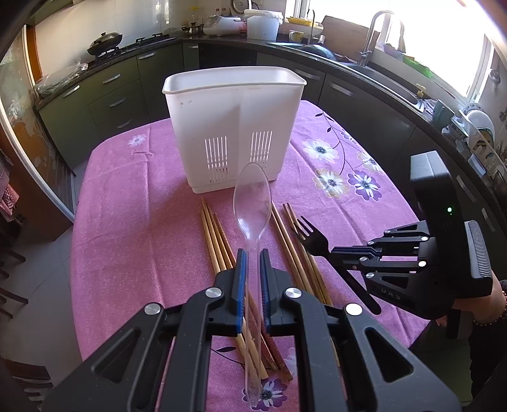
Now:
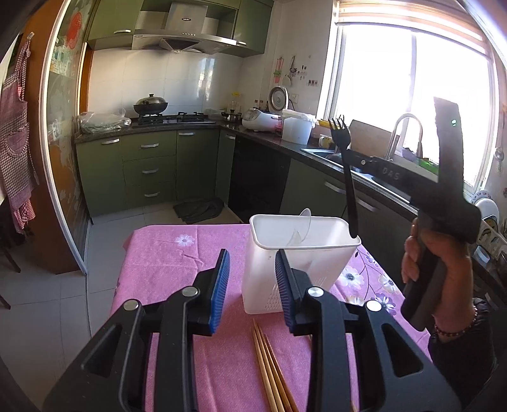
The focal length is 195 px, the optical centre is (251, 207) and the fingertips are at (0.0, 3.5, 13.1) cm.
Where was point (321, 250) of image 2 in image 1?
[245, 88]
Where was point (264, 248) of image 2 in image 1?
[171, 94]
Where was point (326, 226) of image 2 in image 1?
[263, 75]
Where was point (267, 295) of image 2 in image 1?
[205, 162]
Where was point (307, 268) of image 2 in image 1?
[238, 118]
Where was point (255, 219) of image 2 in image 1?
[174, 78]
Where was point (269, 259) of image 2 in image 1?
[182, 107]
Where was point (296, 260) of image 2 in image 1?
[216, 104]
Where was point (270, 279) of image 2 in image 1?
[195, 137]
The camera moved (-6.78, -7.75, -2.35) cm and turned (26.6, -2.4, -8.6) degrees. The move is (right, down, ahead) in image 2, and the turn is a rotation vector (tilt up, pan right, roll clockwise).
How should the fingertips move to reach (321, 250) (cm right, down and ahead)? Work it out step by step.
Match in image 1: (245, 88)
Lens distortion: too large to triangulate
Depth by eye ~ 21.2 cm
Right of the camera ~ 8.0 cm
Down from the camera ~ 5.0 cm
Offset = (right, down, depth) - fingertips = (8.0, 5.0, 21.2) - (0.0, 3.5, 13.1) = (8.0, 1.5, 8.1) cm
Is that point where the fingertips would close? no
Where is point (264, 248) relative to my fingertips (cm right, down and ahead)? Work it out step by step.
Match in image 1: (171, 94)
Lens distortion: too large to triangulate
Depth by eye ~ 19.7 cm
Right of the camera = (x - centre x) * depth / focal length = (264 - 251) * 19.7 / 195 = 1.3 cm
Down from the camera = (y - centre y) * depth / focal length = (248 - 207) * 19.7 / 195 = 4.1 cm
Offset = (right, down, depth) - fingertips = (1.3, 4.1, 19.7) - (0.0, 3.5, 13.1) = (1.3, 0.6, 6.6) cm
Is that point where the fingertips would close? no
